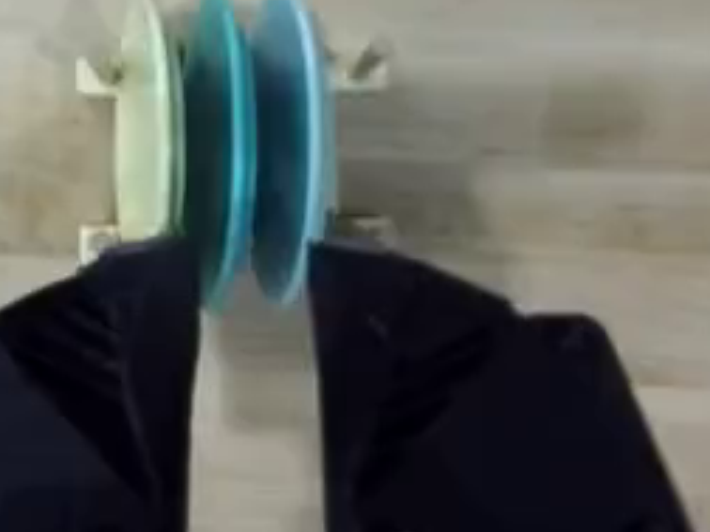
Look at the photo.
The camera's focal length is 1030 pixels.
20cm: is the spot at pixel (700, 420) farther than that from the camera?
Yes.
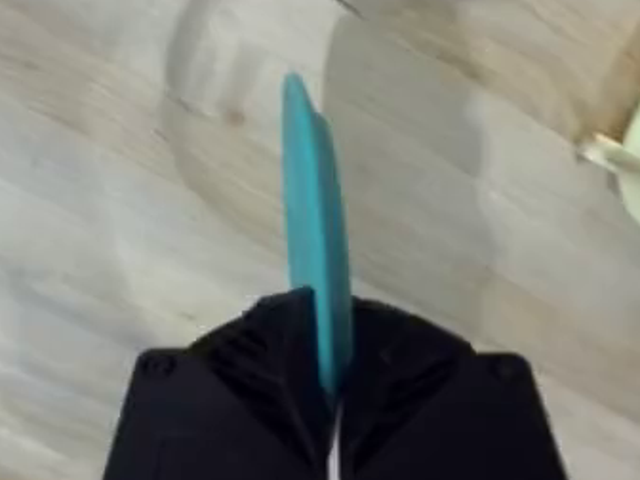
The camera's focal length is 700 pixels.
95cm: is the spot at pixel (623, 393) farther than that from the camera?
No.
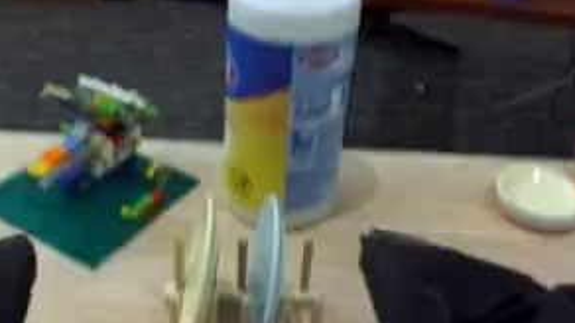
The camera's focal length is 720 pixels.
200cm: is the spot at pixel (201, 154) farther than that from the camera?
No.
